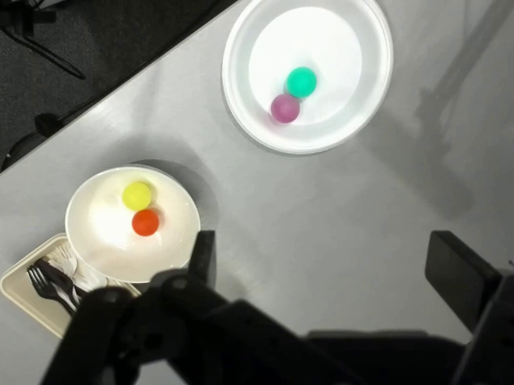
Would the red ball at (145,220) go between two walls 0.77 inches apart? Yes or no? No.
